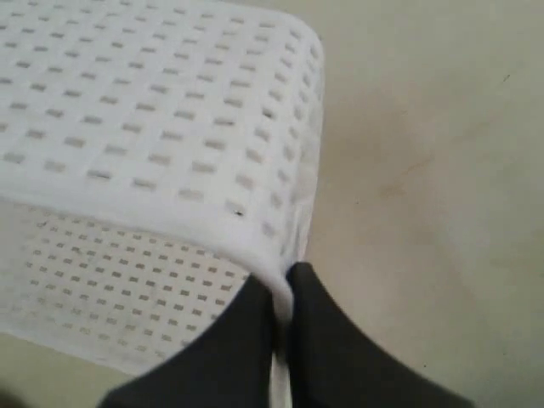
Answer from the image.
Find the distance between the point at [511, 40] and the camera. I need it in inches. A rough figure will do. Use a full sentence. The camera is separated from the point at [511, 40] by 10 in.
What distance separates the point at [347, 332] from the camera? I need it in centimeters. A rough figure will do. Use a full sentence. In this image, the depth of the point at [347, 332] is roughly 8 cm.
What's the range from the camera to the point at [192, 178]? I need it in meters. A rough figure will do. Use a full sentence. The point at [192, 178] sits 0.09 m from the camera.
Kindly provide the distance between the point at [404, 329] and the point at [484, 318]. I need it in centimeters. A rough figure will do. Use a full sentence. In the real scene, the point at [404, 329] and the point at [484, 318] are separated by 4 cm, point to point.
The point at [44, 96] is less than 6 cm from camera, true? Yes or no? no
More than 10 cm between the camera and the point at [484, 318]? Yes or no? yes
